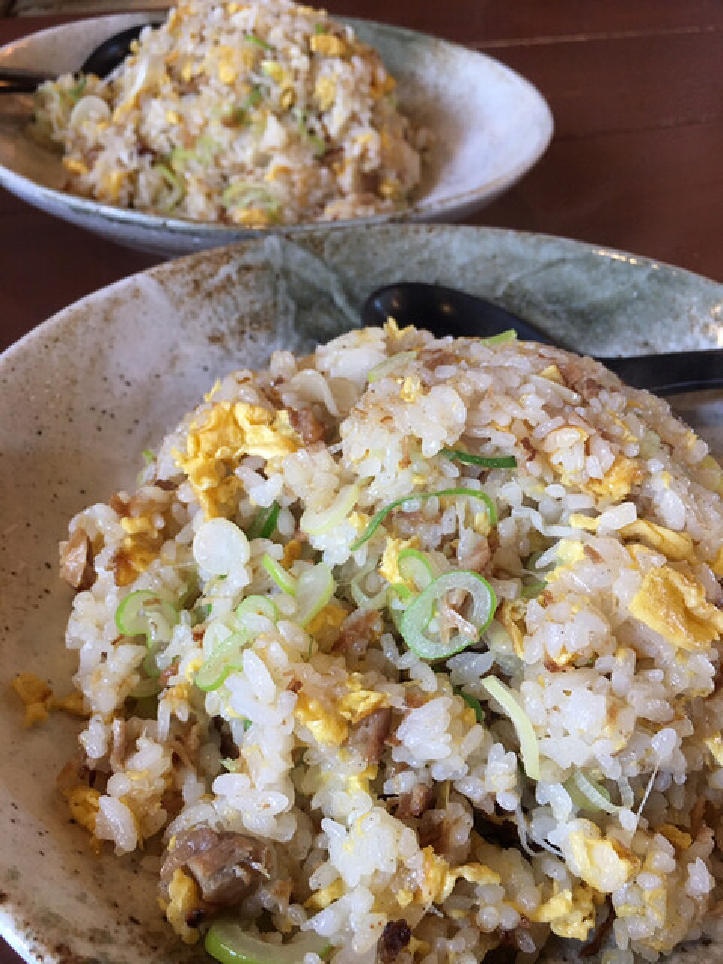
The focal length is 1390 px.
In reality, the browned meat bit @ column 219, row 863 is 1.3 cm wide.
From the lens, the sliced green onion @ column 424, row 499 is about 27.3 cm away.
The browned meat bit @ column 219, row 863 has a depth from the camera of 24.7 cm.
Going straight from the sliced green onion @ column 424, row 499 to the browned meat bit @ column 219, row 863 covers 7.9 cm.
